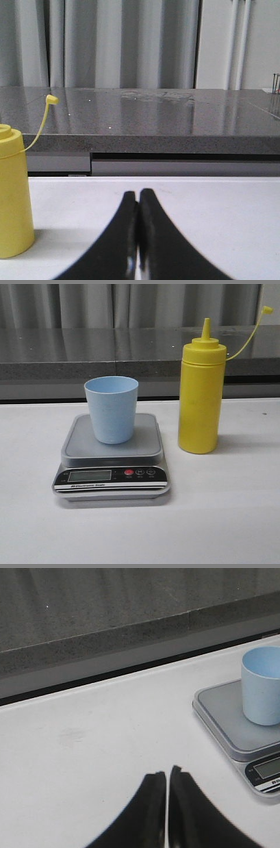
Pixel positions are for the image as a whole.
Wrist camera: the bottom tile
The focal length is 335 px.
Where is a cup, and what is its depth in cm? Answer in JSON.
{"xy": [272, 684], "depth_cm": 38.7}
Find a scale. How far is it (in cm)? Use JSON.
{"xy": [275, 733], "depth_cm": 43.5}
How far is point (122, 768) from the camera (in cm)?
45.3
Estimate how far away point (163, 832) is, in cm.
10.7
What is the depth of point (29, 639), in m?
0.554
